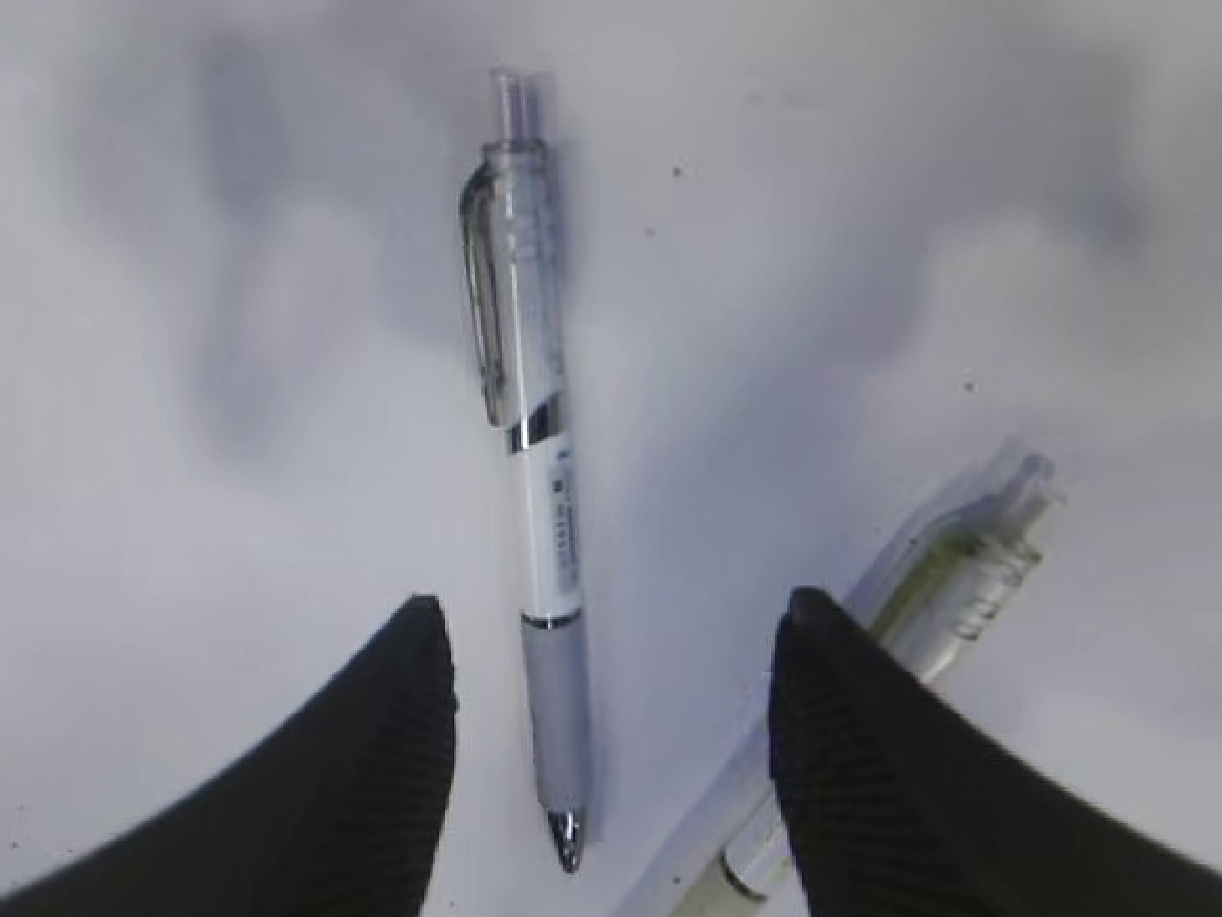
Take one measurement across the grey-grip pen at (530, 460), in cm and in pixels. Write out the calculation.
Actual size ≈ 15.4 cm
Opposite edges: (498, 69), (565, 873)
Apparent size = √((565 − 498)² + (873 − 69)²) = 807 px
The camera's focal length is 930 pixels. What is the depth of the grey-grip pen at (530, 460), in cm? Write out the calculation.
Depth = focal length × actual size / apparent size = 930 × 15.4 / 807 = 17.7 cm
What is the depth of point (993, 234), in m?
0.162
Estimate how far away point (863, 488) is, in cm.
17.4
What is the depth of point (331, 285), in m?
0.172
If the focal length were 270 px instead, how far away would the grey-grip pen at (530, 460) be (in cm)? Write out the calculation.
Depth = focal length × actual size / apparent size = 270 × 15.4 / 807 = 5.2 cm
